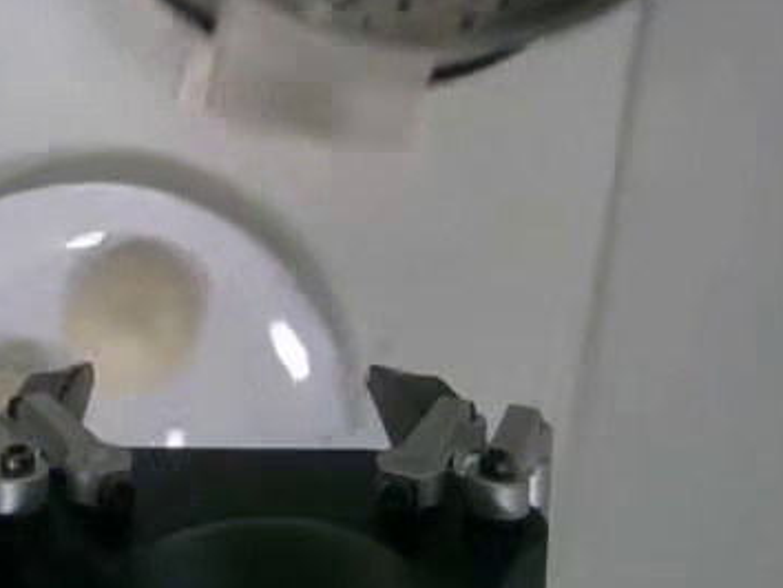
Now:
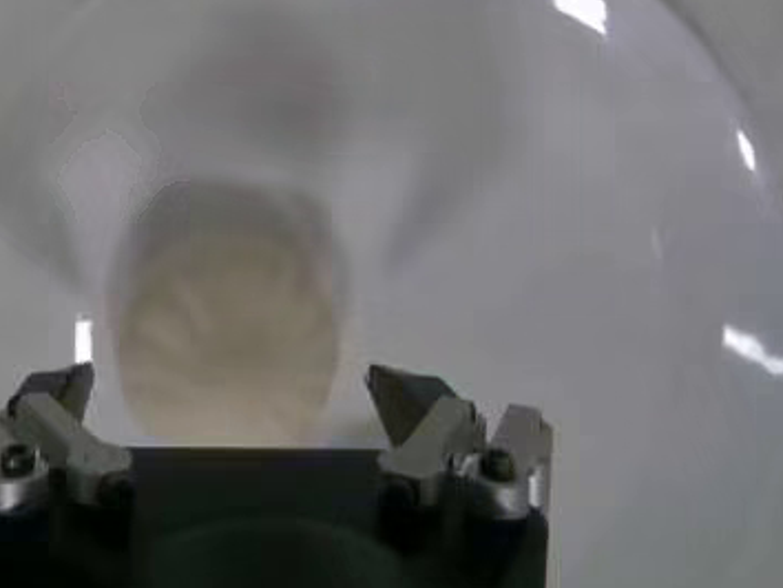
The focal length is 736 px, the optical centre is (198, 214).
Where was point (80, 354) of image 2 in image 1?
out of view
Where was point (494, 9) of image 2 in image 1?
[185, 258]
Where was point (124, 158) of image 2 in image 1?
out of view
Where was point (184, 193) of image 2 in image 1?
out of view
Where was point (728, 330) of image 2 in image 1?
hidden
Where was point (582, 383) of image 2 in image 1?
hidden
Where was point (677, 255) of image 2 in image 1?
[292, 419]
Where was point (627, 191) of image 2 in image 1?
[262, 375]
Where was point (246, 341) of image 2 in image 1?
hidden
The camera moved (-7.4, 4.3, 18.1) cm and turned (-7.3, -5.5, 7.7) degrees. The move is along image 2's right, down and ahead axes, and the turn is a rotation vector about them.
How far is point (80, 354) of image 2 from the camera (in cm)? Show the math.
In image 1: out of view, so can't triangulate
Estimated depth ~ 26.6 cm
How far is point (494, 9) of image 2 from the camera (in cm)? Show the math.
In image 1: (185, 258)
Lens distortion: small
Without the rotation = (185, 258) rotated by (7.3, 5.5, -7.7) degrees = (255, 161)
Disparity in x = 255 - 494 = -239 px
Pixels from centre = 255 - 198 = 57 px
Depth = (focal length * move right - pixels from centre * move ahead) / disparity = (736 * (-7.4) - 57 * 18.1) / (-239) = (-5446.4 - 1031.7) / (-239) = -6478.1 / (-239) = 27.1 cm
